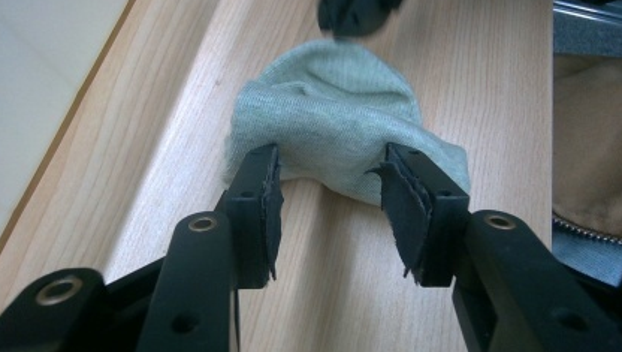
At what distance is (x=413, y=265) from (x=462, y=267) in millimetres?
11

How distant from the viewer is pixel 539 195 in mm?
141

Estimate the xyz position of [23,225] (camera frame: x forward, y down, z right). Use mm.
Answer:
(131, 20, -118)

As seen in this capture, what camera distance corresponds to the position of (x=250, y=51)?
16.1 cm

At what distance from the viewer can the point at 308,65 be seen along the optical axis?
114mm

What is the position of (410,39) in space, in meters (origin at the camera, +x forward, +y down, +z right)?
(0.166, -0.070, 0.051)

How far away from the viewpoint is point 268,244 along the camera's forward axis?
8.0 cm

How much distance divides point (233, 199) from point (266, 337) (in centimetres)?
7.2

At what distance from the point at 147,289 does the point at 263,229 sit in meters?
0.03

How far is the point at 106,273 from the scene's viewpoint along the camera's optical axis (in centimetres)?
12.6

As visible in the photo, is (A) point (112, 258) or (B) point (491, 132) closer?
(A) point (112, 258)

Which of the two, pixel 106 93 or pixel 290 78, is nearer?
pixel 290 78

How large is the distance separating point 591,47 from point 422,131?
3.913 ft

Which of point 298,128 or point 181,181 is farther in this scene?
point 181,181

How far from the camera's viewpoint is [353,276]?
12.8 cm

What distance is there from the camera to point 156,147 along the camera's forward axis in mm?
144

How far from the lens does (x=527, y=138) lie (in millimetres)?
150
